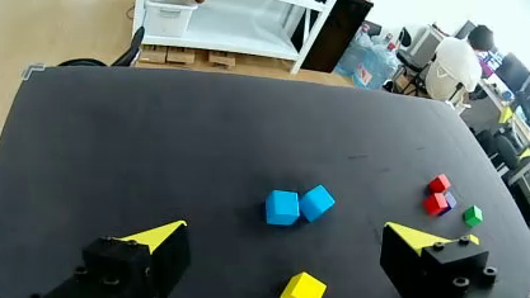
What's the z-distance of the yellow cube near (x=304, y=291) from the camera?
Close to 22.8 centimeters.
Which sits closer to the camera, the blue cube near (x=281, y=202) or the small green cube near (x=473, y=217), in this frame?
The blue cube is closer.
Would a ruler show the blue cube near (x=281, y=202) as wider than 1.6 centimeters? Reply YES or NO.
YES.
